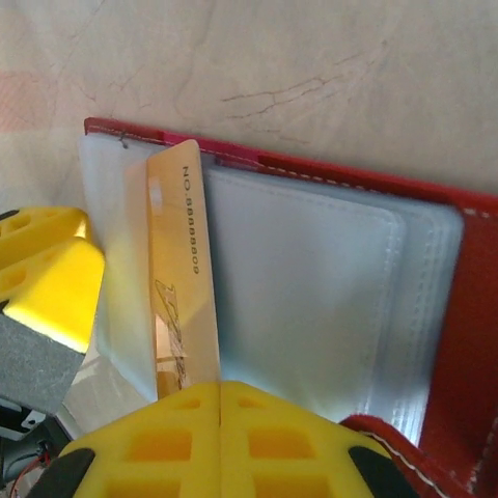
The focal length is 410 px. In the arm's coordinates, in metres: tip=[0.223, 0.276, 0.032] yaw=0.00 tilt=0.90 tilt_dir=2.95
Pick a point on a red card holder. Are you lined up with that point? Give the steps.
Red card holder: at (491, 376)
Where the gripper would land if lowered vertically: (256, 383)
Error right in the picture ≈ 0.045 m
Error up in the picture ≈ 0.024 m
Picture right, in the arm's axes = (cos(yaw), sin(yaw)) = (cos(0.00), sin(0.00)) = (1.000, 0.000)
Picture up, in the arm's axes = (-sin(yaw), cos(yaw)) = (0.000, 1.000)
Move = error right · picture right + error up · picture up = 0.045 · (1.000, 0.000) + 0.024 · (0.000, 1.000) = (0.045, 0.024) m
Target = tip + move = (0.223, 0.276) + (0.045, 0.024) = (0.268, 0.300) m
Length of the move = √(0.045² + 0.024²) = 0.051 m
Lined up (within 0.02 m)? 0.051 ≥ 0.02, so no
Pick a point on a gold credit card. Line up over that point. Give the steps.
Gold credit card: at (180, 256)
Where the gripper would land if lowered vertically: (256, 383)
Error right in the picture ≈ -0.024 m
Error up in the picture ≈ 0.028 m
Picture right, in the arm's axes = (cos(yaw), sin(yaw)) = (cos(0.00), sin(0.00)) = (1.000, 0.000)
Picture up, in the arm's axes = (-sin(yaw), cos(yaw)) = (0.000, 1.000)
Move = error right · picture right + error up · picture up = -0.024 · (1.000, 0.000) + 0.028 · (0.000, 1.000) = (-0.024, 0.028) m
Target = tip + move = (0.223, 0.276) + (-0.024, 0.028) = (0.199, 0.304) m
Length of the move = √((-0.024)² + 0.028²) = 0.037 m
Lined up before moving (within 0.02 m)? 0.037 ≥ 0.02, so no
